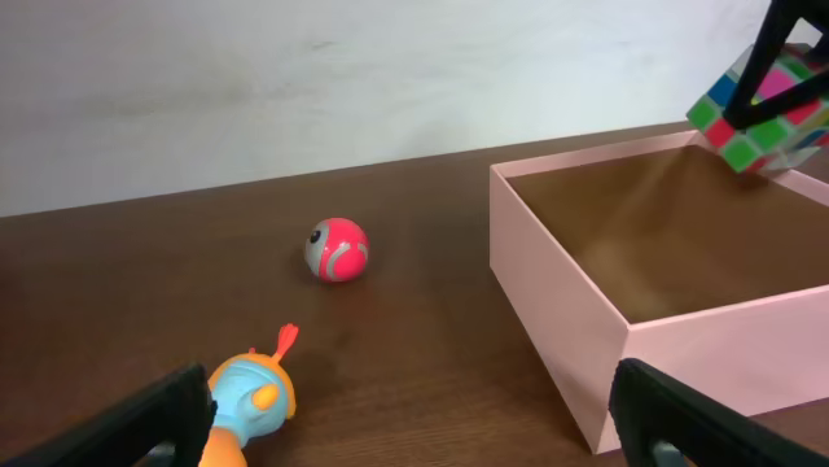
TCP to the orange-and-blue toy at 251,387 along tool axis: 11.2 cm
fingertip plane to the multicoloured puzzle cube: 17.5 cm
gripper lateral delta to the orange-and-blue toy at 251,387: left 9.7 cm
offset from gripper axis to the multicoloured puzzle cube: right 21.3 cm and up 1.1 cm
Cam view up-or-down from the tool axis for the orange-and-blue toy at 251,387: down
